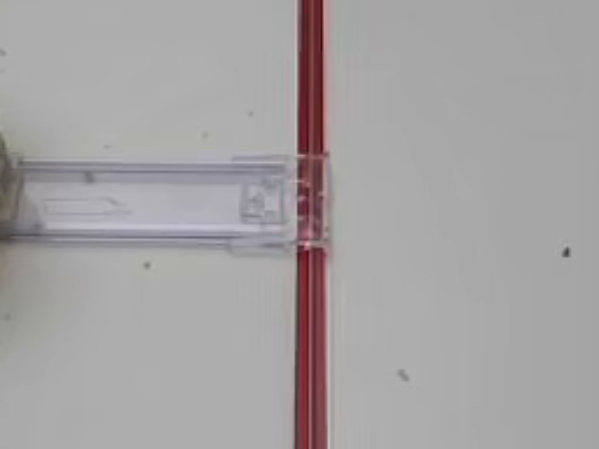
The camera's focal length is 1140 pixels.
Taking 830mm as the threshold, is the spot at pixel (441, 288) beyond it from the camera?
No.

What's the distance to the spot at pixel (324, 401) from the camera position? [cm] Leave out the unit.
37.3

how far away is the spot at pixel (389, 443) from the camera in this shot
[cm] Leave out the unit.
36.6

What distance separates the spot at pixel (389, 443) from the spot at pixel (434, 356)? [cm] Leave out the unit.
3.4

